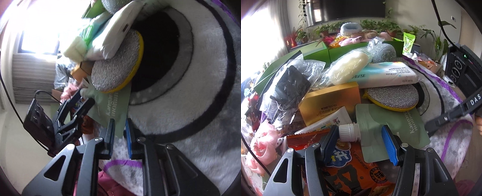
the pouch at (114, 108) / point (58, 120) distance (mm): 135
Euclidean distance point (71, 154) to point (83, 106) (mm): 109
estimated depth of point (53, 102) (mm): 2371
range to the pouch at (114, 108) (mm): 141
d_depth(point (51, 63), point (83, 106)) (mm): 1698
